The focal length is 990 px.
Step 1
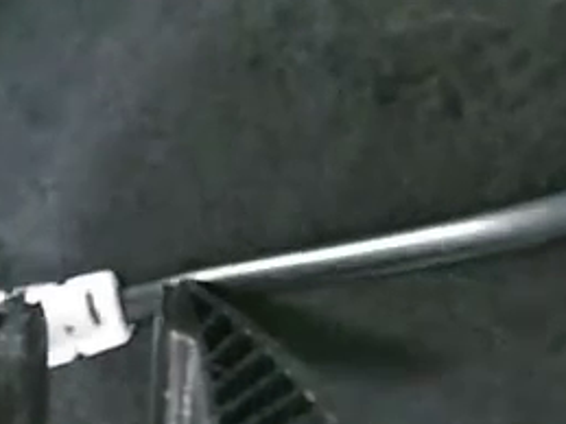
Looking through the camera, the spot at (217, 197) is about 11 centimetres away.
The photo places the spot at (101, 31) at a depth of 11 centimetres.
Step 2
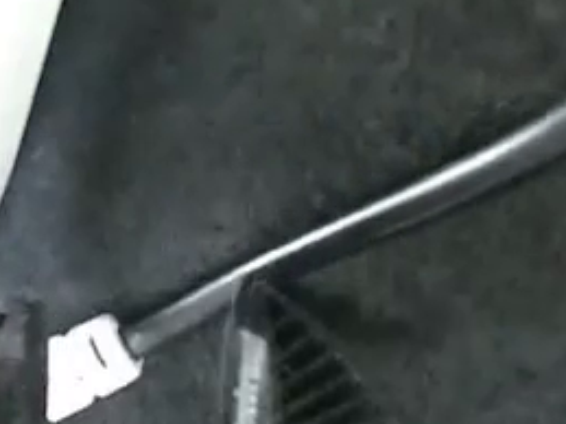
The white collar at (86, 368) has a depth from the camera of 13 centimetres.
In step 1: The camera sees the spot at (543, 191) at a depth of 10 centimetres.
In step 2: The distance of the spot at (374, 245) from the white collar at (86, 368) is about 4 centimetres.
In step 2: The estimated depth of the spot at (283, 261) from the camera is 12 centimetres.
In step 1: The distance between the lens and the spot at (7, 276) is 12 centimetres.
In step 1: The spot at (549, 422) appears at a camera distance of 11 centimetres.
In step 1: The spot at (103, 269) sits 12 centimetres from the camera.
